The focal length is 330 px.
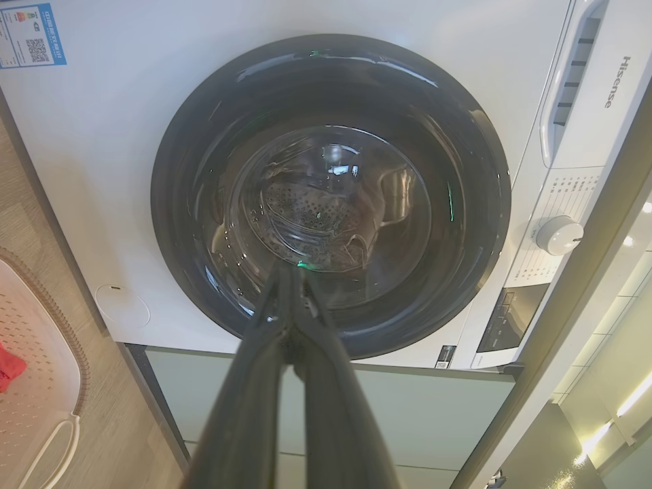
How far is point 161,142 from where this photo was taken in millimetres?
397

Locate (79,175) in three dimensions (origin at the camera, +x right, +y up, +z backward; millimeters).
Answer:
(-371, 104, -464)

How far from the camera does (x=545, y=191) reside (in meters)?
0.44

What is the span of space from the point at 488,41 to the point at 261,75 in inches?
9.42

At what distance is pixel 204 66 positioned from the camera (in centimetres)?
37.2

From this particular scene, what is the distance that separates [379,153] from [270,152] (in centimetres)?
14.4

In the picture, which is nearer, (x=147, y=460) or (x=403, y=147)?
(x=403, y=147)

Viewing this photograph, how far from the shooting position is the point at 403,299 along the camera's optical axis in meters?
0.52

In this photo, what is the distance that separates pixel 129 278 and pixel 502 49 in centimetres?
63.5

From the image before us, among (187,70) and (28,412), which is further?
(28,412)

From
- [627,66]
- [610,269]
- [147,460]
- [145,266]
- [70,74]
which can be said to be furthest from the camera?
[147,460]

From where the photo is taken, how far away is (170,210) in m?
0.44

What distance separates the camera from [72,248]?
548mm

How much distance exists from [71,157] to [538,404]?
0.93 m

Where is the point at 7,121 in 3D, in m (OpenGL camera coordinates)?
(-0.468, 0.181, -0.433)

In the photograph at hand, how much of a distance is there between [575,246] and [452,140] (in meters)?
0.25

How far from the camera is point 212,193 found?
0.45m

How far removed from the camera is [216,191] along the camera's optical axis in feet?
1.48

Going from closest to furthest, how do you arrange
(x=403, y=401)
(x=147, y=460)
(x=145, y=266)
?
(x=145, y=266)
(x=403, y=401)
(x=147, y=460)

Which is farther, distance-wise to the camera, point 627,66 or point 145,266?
point 145,266

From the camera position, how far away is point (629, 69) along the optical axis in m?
0.35

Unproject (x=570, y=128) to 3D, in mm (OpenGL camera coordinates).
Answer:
(279, 133, -392)

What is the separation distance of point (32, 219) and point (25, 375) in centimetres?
24.1
